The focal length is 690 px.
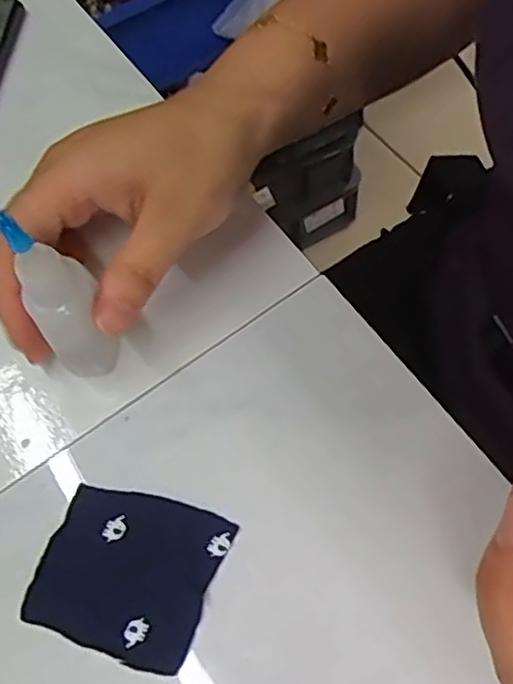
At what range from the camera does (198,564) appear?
0.817ft

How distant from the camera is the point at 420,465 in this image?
26.4cm

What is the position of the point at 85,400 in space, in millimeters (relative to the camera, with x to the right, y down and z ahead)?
(-69, 24, 281)

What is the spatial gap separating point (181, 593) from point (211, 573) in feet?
0.041

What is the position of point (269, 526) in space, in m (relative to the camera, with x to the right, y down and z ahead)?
(0.005, 0.069, 0.256)

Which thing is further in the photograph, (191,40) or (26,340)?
(191,40)

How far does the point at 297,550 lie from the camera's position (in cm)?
25.4

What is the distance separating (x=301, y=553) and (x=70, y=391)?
11.3cm

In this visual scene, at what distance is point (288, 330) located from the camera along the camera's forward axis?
0.289 meters

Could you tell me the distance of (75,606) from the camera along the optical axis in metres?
0.245

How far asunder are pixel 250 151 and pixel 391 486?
0.463 ft

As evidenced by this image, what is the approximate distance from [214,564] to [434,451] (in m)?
0.094

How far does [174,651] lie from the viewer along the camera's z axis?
9.32 inches

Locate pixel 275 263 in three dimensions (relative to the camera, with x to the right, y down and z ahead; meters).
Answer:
(0.009, -0.034, 0.302)

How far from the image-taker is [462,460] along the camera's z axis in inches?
10.31

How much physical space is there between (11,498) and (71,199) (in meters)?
0.115

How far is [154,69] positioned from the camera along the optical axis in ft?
2.729

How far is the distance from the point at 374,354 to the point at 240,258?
73 mm

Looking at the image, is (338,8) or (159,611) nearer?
(159,611)

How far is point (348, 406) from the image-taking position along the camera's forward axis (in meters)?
0.275

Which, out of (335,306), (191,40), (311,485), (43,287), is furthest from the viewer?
(191,40)

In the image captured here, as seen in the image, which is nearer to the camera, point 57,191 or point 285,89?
point 57,191

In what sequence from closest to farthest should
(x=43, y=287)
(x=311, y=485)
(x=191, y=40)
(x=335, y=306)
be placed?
(x=43, y=287) < (x=311, y=485) < (x=335, y=306) < (x=191, y=40)
